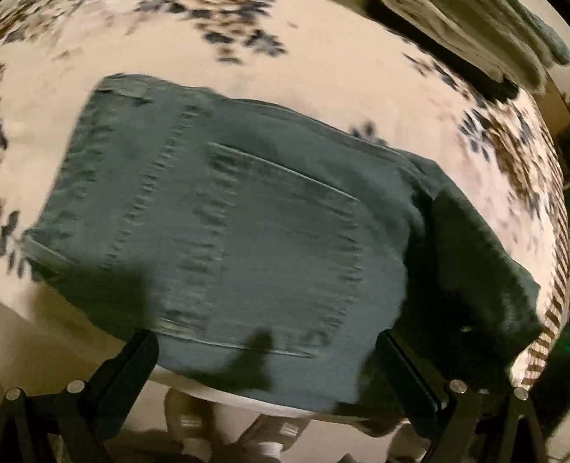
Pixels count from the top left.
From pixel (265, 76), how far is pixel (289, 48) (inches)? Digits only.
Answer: 2.5
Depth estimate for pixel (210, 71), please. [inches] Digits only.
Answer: 9.4
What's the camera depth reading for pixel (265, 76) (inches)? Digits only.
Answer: 10.0
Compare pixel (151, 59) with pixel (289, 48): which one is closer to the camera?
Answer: pixel (151, 59)
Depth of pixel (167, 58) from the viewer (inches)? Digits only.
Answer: 8.9
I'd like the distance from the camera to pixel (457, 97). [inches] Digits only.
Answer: 14.2
